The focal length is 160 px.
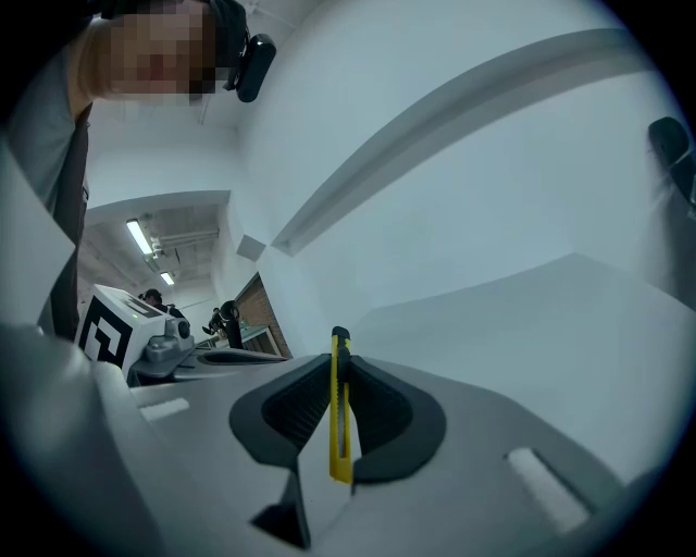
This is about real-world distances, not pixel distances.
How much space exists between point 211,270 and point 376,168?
6.13m

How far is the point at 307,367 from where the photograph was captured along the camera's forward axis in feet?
0.28

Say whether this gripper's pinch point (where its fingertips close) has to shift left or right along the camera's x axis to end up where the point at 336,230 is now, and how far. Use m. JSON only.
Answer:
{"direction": "left", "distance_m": 0.049}

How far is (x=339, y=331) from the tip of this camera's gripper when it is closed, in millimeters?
21

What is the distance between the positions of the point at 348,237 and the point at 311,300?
0.70 metres

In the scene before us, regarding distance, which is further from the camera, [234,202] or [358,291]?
[234,202]

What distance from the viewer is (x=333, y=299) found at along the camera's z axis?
120.5 cm

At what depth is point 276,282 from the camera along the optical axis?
134.3cm

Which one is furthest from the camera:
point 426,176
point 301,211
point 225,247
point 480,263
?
point 225,247

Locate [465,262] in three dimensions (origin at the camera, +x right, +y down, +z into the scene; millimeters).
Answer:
(504, -50, 595)

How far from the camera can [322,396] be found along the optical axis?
3.53 inches

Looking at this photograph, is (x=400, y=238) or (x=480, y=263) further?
(x=400, y=238)

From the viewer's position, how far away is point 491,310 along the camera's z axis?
370 mm

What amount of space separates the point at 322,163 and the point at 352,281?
704 mm

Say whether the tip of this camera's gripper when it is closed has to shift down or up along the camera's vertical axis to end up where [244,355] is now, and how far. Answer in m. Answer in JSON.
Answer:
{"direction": "down", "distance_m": 0.037}

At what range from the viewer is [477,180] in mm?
484

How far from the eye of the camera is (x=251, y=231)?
1.25m

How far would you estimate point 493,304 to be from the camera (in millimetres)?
393

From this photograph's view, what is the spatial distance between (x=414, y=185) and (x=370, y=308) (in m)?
0.72

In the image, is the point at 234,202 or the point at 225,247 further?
the point at 225,247

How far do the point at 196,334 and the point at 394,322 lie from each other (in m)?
6.75

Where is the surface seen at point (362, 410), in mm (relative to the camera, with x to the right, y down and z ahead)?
(10, 82, 82)

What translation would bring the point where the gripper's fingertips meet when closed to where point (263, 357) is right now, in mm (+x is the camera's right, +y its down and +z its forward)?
(-81, 36, 48)

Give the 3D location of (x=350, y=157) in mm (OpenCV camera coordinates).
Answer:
(25, -538, 656)

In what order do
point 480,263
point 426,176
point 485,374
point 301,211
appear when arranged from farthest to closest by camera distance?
point 301,211 → point 426,176 → point 480,263 → point 485,374

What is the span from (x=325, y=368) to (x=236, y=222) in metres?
1.63

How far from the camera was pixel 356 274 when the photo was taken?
3.296 ft
